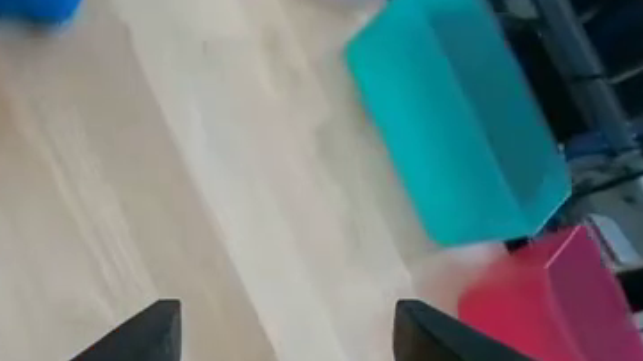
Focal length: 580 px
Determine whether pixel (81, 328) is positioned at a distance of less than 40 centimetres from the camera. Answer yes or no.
yes

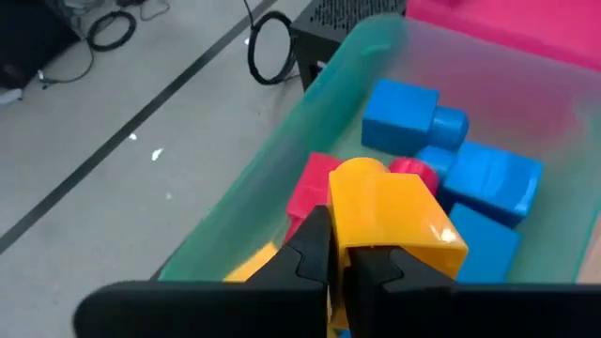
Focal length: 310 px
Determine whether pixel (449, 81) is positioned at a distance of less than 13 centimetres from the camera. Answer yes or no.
no

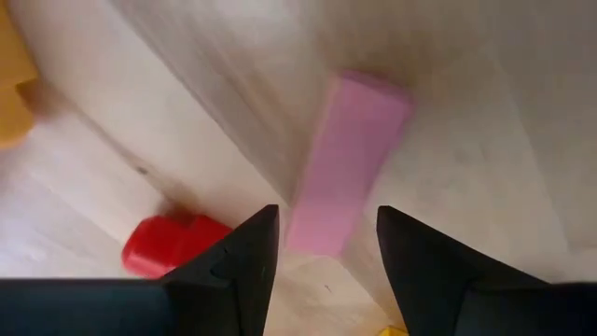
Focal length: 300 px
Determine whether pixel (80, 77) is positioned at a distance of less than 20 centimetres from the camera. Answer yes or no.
yes

